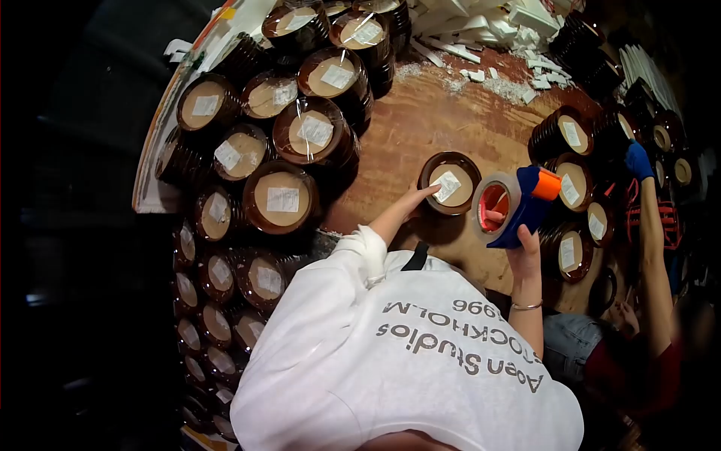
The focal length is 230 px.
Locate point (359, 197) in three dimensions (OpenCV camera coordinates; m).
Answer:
(-0.036, -0.085, 0.639)

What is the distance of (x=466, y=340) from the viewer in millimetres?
213

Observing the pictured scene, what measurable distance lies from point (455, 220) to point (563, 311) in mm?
547

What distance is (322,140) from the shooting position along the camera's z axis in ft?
1.44

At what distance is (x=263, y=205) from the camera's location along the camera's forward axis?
1.459 feet

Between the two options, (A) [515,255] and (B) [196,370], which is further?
(B) [196,370]

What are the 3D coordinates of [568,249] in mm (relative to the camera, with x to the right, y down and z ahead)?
(486, 53, 415)

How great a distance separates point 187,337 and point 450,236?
0.90 metres

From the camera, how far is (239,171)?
47.0cm

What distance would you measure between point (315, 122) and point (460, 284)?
40.9 centimetres

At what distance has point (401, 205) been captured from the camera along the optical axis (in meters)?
0.45

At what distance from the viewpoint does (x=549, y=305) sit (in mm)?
566

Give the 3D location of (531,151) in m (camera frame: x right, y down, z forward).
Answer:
(0.487, -0.233, 0.554)

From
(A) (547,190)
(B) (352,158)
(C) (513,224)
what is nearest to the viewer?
(A) (547,190)

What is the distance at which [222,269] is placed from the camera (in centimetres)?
50.7

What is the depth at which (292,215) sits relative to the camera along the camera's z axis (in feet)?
1.47

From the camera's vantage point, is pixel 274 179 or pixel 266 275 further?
pixel 266 275

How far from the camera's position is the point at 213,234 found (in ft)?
1.59

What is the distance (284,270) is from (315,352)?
0.31m

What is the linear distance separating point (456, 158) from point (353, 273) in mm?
324

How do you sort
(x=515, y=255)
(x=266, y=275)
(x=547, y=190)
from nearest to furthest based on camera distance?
(x=547, y=190) < (x=515, y=255) < (x=266, y=275)

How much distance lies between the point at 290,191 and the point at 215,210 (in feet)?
0.80

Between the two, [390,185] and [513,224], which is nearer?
[513,224]
